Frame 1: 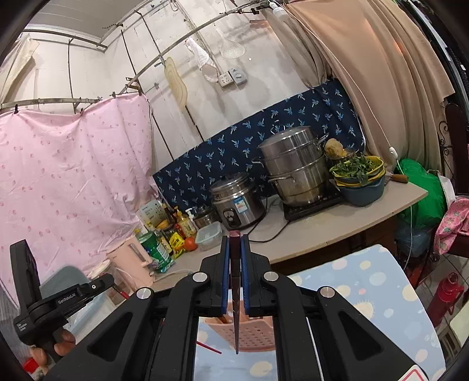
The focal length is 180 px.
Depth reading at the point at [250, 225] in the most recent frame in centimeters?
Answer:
~93.9 cm
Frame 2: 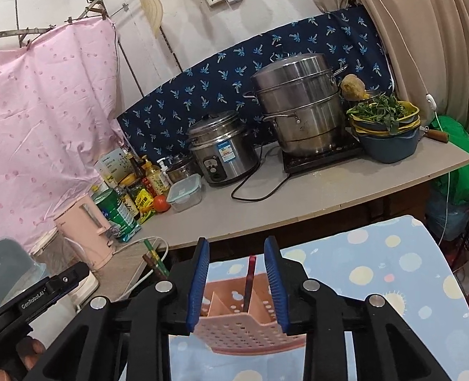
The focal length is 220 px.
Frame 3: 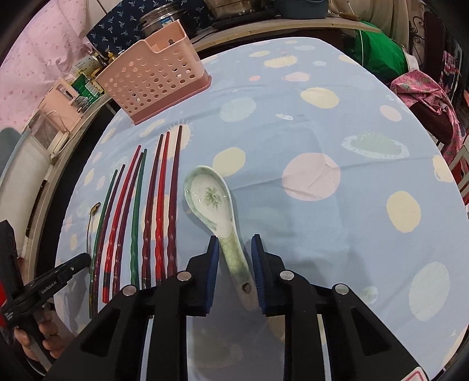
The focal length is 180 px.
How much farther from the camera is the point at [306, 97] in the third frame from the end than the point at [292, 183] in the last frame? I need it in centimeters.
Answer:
75.5 cm
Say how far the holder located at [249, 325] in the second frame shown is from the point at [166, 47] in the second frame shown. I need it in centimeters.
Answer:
~126.0 cm
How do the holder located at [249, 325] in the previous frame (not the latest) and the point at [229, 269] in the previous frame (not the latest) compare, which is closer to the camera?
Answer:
the holder located at [249, 325] in the previous frame (not the latest)
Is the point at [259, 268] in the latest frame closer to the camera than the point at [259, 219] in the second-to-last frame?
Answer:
yes
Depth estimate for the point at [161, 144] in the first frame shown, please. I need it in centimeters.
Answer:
~127.7 cm
